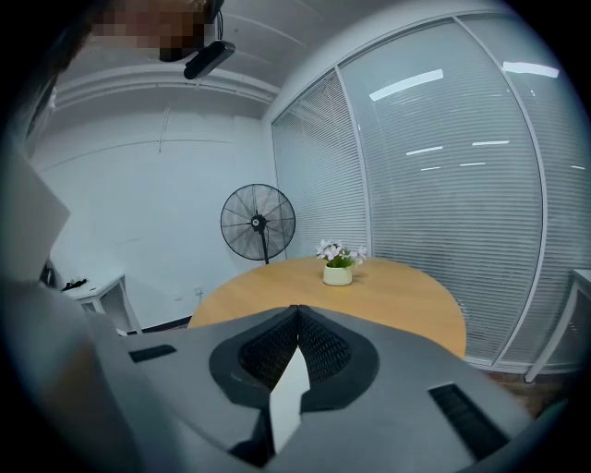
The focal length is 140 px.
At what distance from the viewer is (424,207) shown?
24.05 inches

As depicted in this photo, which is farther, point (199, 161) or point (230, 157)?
point (230, 157)

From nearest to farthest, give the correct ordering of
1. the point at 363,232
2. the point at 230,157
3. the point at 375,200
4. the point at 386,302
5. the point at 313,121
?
1. the point at 386,302
2. the point at 375,200
3. the point at 363,232
4. the point at 313,121
5. the point at 230,157

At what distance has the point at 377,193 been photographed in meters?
0.808

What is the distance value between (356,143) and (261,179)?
1221mm

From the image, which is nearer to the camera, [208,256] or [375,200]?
[375,200]

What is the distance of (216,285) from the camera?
1408 millimetres

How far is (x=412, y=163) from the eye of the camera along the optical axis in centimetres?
60.6

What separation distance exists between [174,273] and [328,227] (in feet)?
5.283

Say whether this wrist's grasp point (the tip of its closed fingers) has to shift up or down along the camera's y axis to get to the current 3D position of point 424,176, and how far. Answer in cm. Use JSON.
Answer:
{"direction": "up", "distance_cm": 38.3}

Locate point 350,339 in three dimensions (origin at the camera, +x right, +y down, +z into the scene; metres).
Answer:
(0.024, 0.048, 0.055)

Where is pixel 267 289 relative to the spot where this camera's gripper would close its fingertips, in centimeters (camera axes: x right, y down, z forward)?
(-13.1, 17.4, 46.8)

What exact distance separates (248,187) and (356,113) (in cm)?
112.6

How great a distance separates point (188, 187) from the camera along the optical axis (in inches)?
47.66

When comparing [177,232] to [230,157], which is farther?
[230,157]

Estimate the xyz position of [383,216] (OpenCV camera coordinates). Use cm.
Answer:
(53.6, -13.1, 80.5)

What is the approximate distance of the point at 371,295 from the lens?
0.438 meters

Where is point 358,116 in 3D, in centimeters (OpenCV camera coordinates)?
(41.7, -84.6, 75.5)

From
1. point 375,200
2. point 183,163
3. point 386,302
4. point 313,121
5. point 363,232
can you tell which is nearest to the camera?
point 386,302

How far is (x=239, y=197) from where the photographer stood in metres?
1.283

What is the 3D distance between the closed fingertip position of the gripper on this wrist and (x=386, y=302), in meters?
0.425

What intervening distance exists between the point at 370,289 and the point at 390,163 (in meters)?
0.738

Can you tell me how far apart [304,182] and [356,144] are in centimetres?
59.0

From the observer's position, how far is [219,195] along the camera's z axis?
140.5 centimetres

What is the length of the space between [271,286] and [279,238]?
865mm

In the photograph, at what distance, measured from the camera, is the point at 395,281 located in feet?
1.621

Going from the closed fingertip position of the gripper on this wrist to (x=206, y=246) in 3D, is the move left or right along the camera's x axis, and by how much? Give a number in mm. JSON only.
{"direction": "left", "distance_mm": 999}
